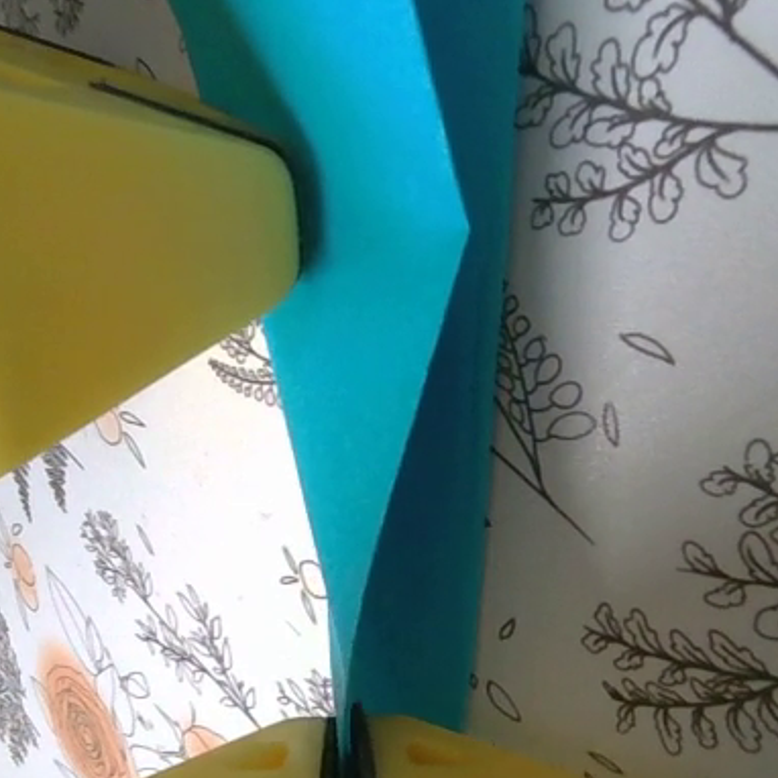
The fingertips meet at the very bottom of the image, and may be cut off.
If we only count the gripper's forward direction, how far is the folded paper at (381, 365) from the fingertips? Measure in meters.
about 0.009 m
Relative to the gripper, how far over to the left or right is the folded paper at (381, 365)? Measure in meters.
0.004 m right
